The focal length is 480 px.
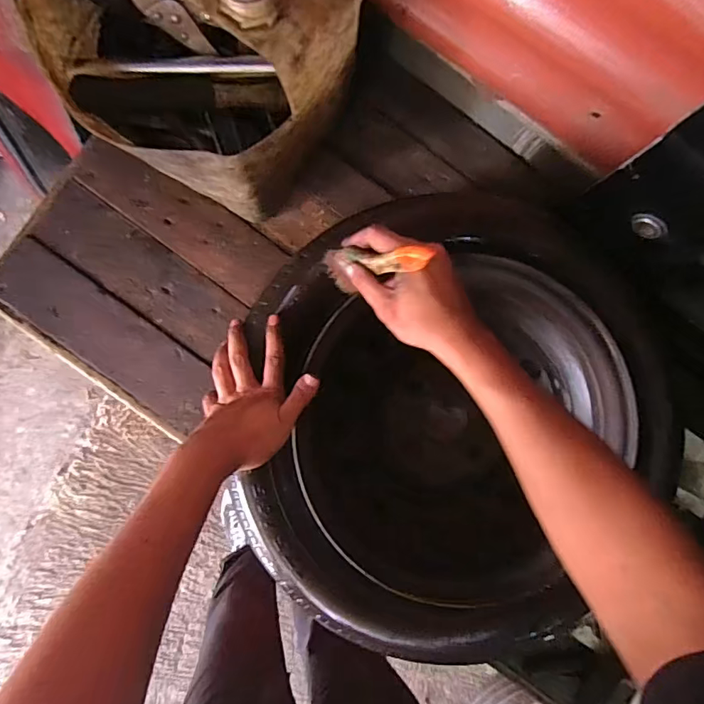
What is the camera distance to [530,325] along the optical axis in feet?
1.996

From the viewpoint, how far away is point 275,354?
50.8cm

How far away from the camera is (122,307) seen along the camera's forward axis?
26.25 inches

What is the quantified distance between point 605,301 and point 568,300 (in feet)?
0.229

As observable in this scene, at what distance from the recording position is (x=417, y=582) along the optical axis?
610 millimetres

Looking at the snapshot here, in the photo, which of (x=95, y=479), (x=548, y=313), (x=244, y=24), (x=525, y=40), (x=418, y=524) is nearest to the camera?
(x=244, y=24)

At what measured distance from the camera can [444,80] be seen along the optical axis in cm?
71.9

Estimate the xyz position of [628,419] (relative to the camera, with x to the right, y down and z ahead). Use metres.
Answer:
(0.316, 0.078, 0.527)

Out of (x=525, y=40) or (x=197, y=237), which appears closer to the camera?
(x=525, y=40)

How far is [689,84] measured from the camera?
425 millimetres

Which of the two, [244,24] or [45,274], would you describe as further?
[45,274]

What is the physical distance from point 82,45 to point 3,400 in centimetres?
113.0

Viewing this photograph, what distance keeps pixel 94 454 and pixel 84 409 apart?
127 millimetres

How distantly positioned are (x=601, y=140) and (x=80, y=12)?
61.2cm

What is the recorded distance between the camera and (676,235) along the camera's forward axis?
0.547 meters

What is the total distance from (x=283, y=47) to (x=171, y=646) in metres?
1.357

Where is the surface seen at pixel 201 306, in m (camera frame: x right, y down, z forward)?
(-0.209, -0.063, 0.682)

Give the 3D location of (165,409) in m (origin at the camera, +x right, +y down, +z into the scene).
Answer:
(-0.256, 0.080, 0.668)

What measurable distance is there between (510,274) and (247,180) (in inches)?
12.73

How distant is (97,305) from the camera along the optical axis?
2.176ft

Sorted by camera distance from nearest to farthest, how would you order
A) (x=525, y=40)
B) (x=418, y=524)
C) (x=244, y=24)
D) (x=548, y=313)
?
(x=244, y=24) < (x=525, y=40) < (x=548, y=313) < (x=418, y=524)

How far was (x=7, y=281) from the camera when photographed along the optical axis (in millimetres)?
667

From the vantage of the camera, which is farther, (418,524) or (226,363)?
(418,524)
